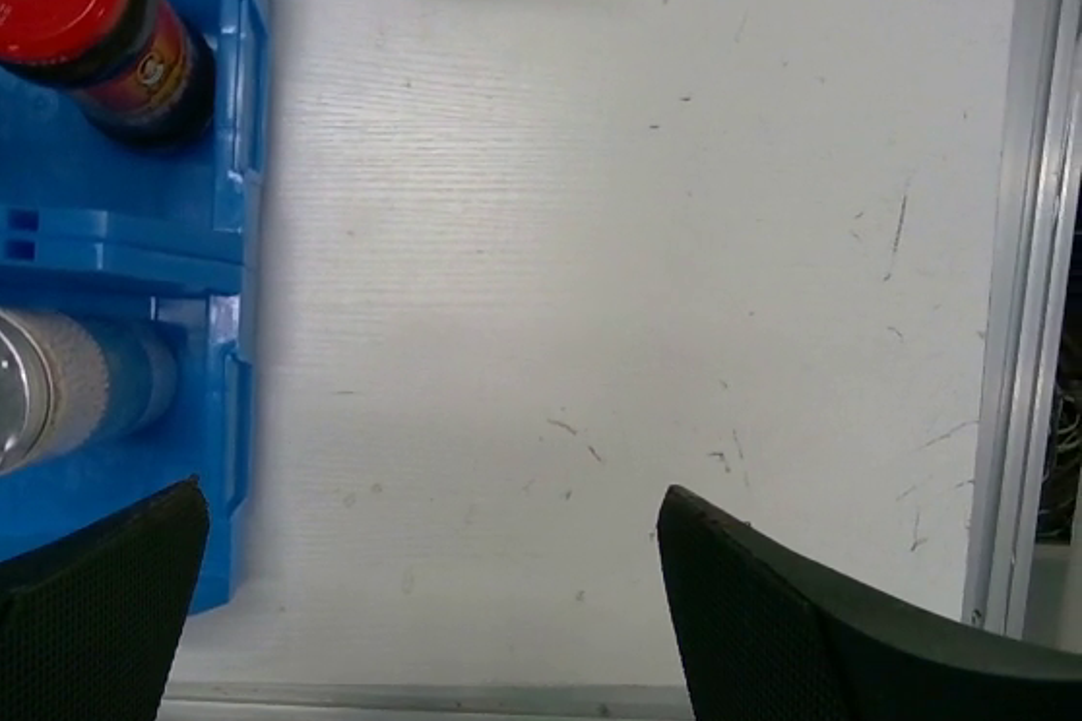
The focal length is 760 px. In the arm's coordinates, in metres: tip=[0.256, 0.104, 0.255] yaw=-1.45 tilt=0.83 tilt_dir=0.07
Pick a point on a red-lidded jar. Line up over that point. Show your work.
Red-lidded jar: pixel (70, 12)
Where the gripper would land: (427, 420)
Gap right in the picture ≈ -0.115 m
Gap up in the picture ≈ 0.140 m
Picture right, in the arm's axes = (cos(yaw), sin(yaw)) = (cos(-1.45), sin(-1.45)) = (0.121, -0.993)
Picture up, in the arm's axes = (-sin(yaw), cos(yaw)) = (0.993, 0.121)
Move = gap right × picture right + gap up × picture up = -0.115 × (0.121, -0.993) + 0.140 × (0.993, 0.121) = (0.125, 0.131) m
Goal = tip + move = (0.256, 0.104) + (0.125, 0.131) = (0.381, 0.235) m
Distance to move = √(0.125² + 0.131²) = 0.181 m
Lined up to begin with (within 0.02 m)? 0.181 ≥ 0.02, so no
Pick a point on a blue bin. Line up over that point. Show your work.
Blue bin: pixel (28, 212)
Where the gripper would land: (427, 420)
Gap right in the picture ≈ -0.144 m
Gap up in the picture ≈ 0.082 m
Picture right, in the arm's axes = (cos(yaw), sin(yaw)) = (cos(-1.45), sin(-1.45)) = (0.121, -0.993)
Picture up, in the arm's axes = (-sin(yaw), cos(yaw)) = (0.993, 0.121)
Move = gap right × picture right + gap up × picture up = -0.144 × (0.121, -0.993) + 0.082 × (0.993, 0.121) = (0.064, 0.153) m
Goal = tip + move = (0.256, 0.104) + (0.064, 0.153) = (0.320, 0.257) m
Distance to move = √(0.064² + 0.153²) = 0.166 m
Lined up to begin with (within 0.02 m)? 0.166 ≥ 0.02, so no
